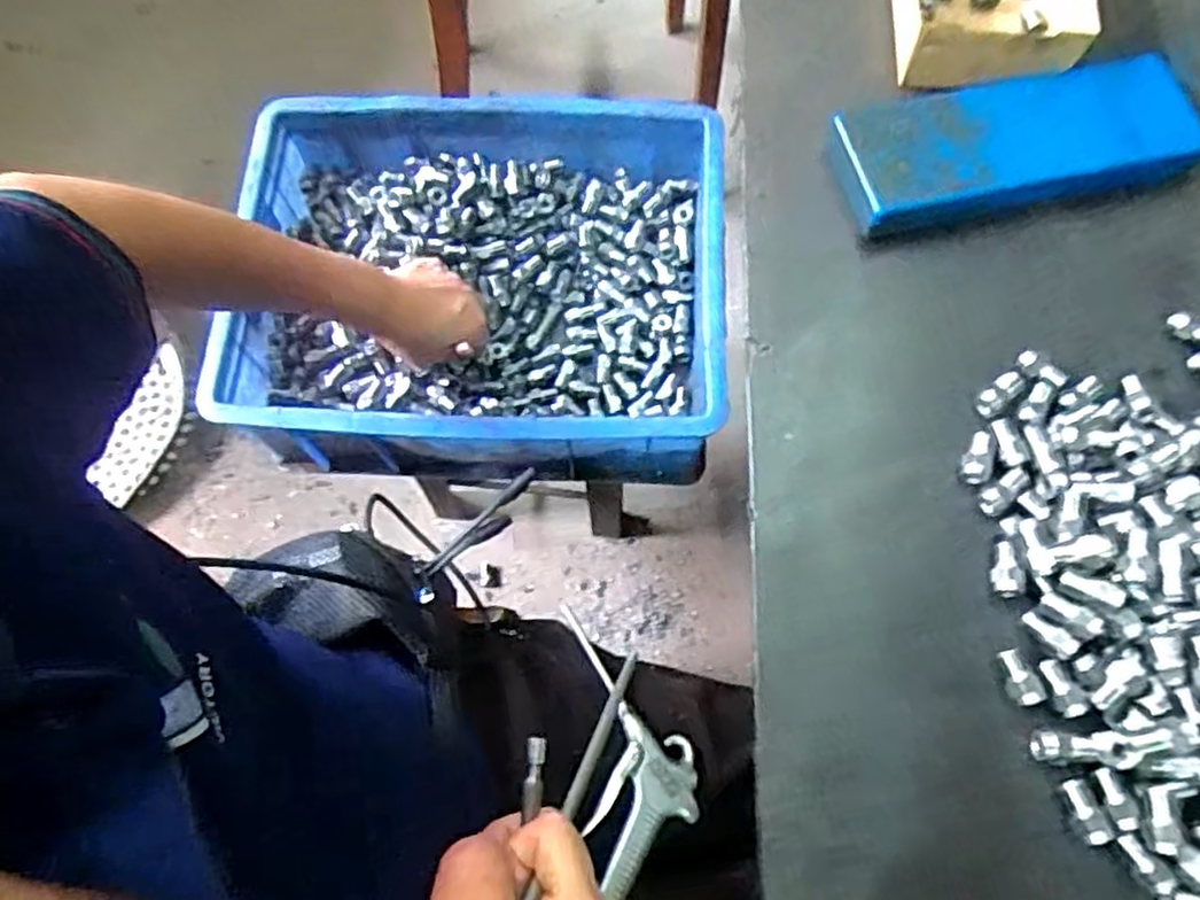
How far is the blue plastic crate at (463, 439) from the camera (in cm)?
68.4
